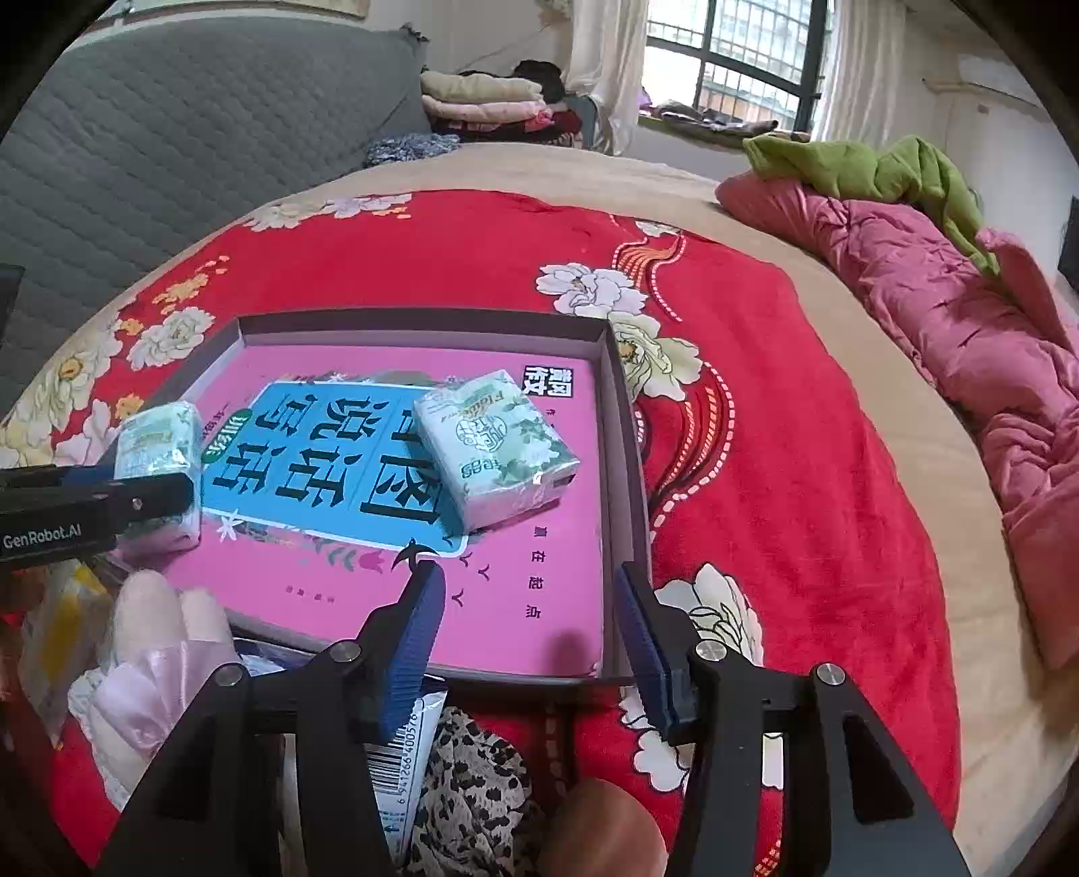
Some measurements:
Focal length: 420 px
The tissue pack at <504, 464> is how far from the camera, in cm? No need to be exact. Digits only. 18
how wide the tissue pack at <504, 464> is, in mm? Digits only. 54
